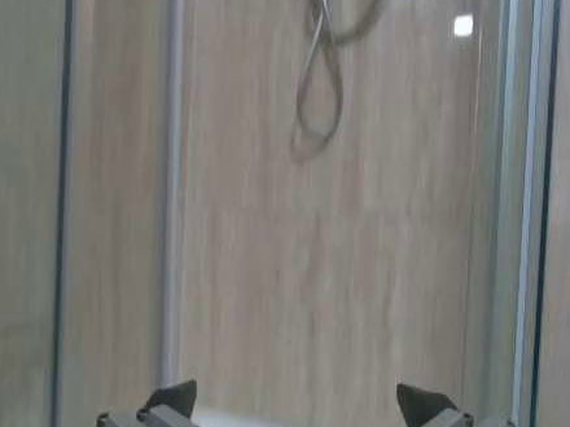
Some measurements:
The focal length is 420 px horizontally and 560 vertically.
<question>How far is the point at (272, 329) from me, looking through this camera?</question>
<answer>113.9 cm</answer>
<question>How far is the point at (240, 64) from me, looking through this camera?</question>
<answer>123.1 cm</answer>
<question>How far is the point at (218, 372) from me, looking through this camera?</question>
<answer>117.0 cm</answer>
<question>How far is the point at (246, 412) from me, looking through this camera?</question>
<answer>113.8 cm</answer>
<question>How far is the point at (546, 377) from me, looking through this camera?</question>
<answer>90.7 cm</answer>
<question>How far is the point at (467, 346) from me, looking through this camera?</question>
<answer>100.8 cm</answer>
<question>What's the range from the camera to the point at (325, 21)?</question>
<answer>117.5 cm</answer>
